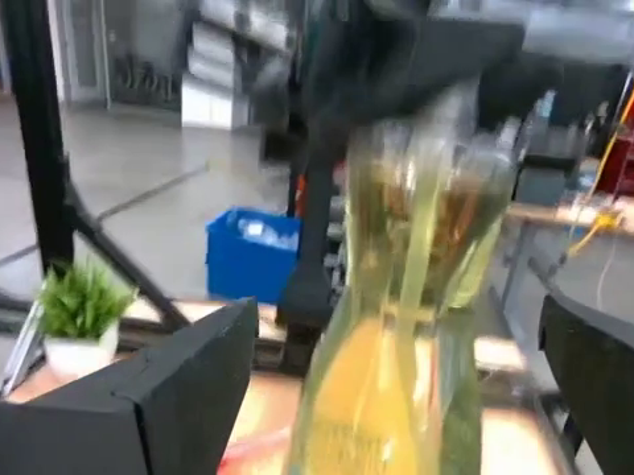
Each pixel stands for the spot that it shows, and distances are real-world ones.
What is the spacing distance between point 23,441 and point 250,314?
5.9 centimetres

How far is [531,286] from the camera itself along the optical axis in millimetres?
3064

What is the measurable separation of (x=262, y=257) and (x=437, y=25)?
7.253 ft

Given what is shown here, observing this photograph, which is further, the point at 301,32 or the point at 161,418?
the point at 301,32

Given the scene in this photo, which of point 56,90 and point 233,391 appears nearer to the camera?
point 233,391

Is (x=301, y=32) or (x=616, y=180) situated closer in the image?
(x=301, y=32)

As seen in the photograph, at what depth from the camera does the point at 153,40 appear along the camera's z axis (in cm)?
544.7

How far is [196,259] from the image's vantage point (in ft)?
8.873

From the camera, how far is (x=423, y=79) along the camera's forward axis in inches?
5.74

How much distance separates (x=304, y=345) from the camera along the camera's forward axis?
0.636 m

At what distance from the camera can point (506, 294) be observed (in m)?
2.670

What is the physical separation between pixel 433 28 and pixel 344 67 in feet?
0.130

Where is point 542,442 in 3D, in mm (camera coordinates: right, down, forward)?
(313, 286, 560)

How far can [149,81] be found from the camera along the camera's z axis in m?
5.620

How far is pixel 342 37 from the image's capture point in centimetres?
16.6

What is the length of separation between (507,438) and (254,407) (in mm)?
355

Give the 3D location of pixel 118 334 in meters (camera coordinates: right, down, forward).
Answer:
(-0.307, 0.151, 0.686)
